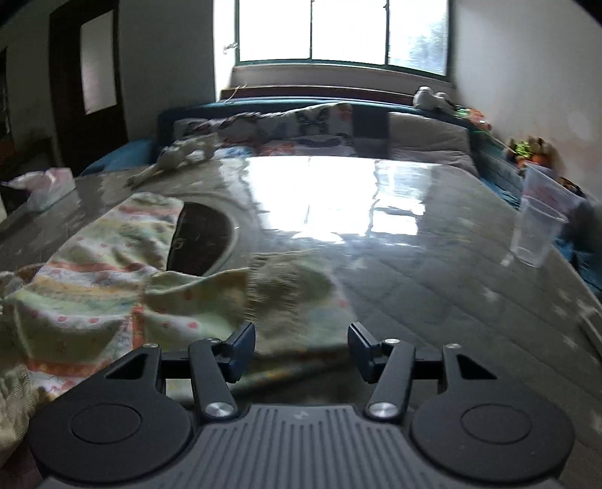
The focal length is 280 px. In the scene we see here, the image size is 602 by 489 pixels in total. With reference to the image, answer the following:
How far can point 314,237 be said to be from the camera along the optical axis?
0.306m

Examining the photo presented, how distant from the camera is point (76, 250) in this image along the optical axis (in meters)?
0.243

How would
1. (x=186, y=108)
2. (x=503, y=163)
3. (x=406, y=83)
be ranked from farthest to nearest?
(x=406, y=83) > (x=186, y=108) > (x=503, y=163)

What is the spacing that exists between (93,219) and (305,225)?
34.6 centimetres

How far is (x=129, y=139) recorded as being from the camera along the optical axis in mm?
1748

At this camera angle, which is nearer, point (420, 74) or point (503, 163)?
point (503, 163)

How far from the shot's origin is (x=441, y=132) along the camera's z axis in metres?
1.520

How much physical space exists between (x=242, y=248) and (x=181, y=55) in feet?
6.538

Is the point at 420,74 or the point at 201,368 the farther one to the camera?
the point at 420,74

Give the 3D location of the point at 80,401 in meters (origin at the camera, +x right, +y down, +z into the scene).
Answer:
(-0.054, 0.035, 0.046)

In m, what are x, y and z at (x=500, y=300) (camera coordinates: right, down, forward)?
(0.194, 0.039, 0.219)

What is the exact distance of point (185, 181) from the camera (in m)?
0.463

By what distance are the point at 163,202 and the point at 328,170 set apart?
11.58 inches

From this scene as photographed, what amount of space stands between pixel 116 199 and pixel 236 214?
262 millimetres

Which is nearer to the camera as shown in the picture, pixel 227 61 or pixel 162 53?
pixel 162 53

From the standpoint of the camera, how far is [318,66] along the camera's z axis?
1965 millimetres

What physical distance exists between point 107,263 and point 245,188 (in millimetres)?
243

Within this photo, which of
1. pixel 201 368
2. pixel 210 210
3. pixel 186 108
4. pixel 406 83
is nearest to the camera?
pixel 201 368

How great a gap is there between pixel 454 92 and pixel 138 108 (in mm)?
2770

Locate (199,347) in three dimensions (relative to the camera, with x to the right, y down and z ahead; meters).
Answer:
(-0.034, 0.029, 0.086)

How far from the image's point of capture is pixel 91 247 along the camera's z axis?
0.832 feet

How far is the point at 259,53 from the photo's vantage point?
6.642 feet

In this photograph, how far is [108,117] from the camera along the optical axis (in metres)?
1.764
